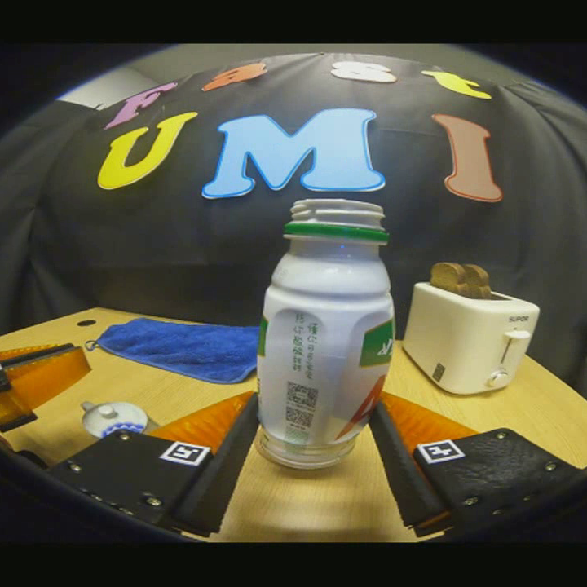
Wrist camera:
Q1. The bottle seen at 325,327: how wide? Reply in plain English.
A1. Edge to edge, the bottle seen at 325,327 spans 2.2 in.

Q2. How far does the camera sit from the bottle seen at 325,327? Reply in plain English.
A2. The bottle seen at 325,327 is at a depth of 3.4 in.

